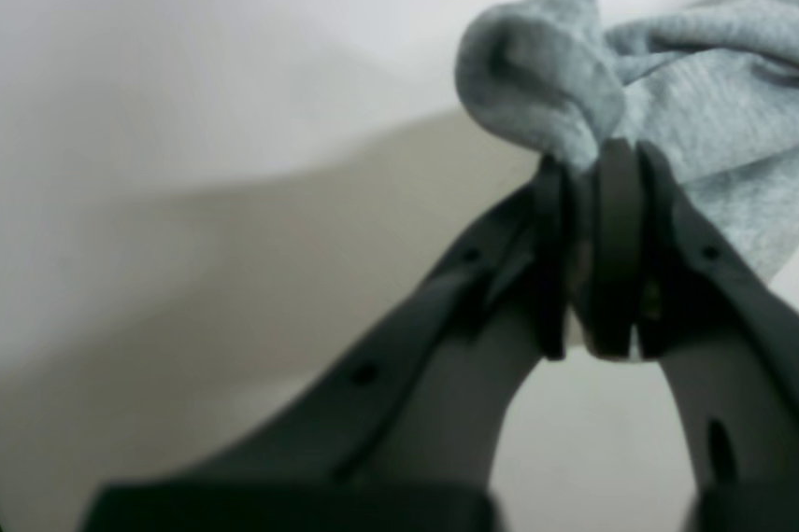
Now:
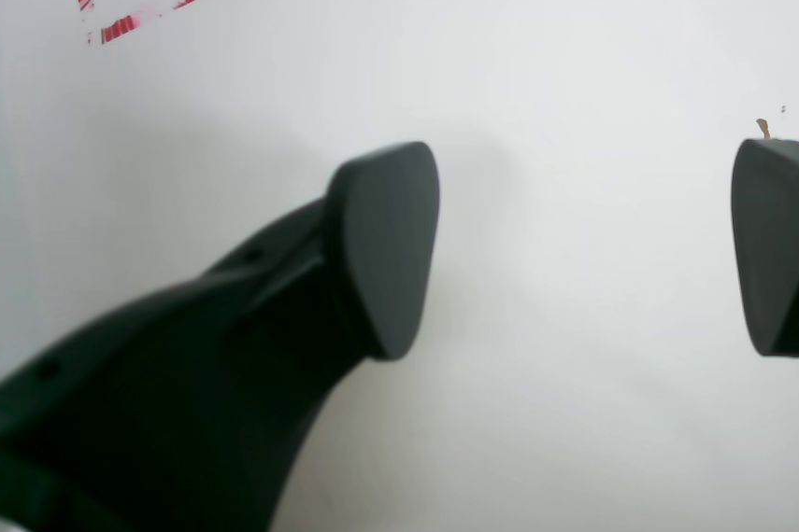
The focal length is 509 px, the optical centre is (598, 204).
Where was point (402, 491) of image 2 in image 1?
hidden
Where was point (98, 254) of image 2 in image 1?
[20, 93]
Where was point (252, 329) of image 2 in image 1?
on the gripper
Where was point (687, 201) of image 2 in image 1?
hidden
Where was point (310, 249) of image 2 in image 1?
on the gripper
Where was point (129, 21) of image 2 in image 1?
out of view
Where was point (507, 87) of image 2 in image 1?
out of view
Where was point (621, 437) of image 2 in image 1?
hidden
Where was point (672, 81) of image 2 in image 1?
out of view
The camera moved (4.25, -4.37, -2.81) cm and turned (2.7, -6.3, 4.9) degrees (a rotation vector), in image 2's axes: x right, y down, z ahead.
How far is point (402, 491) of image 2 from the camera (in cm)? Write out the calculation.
Match in image 1: hidden, so can't triangulate
Estimated depth ≈ 24.2 cm
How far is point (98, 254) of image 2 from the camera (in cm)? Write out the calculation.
Match in image 1: (20, 93)
Lens distortion: too large to triangulate
Estimated depth ≈ 26.7 cm
